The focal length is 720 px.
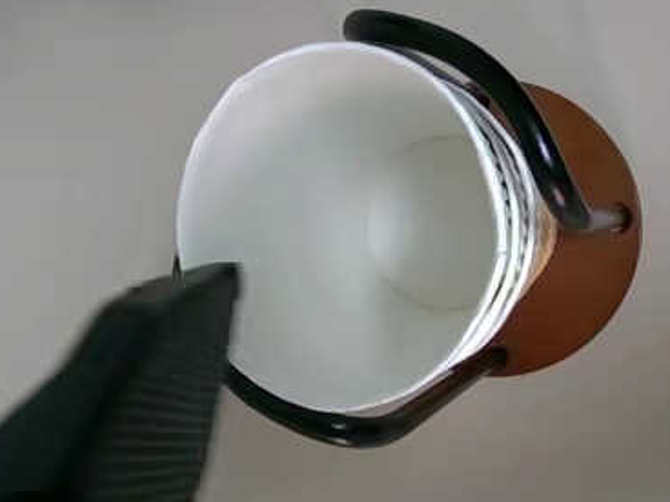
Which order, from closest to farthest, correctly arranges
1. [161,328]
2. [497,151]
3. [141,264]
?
[161,328], [497,151], [141,264]

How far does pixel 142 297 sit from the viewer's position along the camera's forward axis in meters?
0.084

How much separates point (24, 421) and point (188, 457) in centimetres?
2.3

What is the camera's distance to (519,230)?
15.8 centimetres

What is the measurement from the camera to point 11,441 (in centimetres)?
6.5

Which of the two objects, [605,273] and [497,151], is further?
[605,273]

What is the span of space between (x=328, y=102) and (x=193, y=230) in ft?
0.150

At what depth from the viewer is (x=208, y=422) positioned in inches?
3.66

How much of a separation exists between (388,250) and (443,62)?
9.6cm

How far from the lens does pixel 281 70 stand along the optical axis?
15.9 centimetres

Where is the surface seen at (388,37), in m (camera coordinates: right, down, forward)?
(0.011, -0.044, 0.145)

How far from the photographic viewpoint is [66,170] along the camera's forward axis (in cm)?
34.2

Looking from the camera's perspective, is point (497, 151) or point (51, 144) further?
point (51, 144)

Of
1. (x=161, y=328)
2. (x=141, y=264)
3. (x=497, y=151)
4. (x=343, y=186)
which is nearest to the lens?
(x=161, y=328)

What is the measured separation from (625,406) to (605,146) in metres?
0.091

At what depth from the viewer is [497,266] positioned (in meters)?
0.155

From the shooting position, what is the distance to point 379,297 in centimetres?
23.1

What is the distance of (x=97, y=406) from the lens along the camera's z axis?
0.066 metres

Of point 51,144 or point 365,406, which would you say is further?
point 51,144

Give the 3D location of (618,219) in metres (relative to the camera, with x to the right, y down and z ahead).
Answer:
(0.092, -0.010, 0.227)

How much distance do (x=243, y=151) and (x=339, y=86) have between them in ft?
0.092

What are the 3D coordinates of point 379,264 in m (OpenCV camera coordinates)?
(0.015, 0.005, 0.241)

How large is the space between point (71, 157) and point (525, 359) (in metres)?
0.223
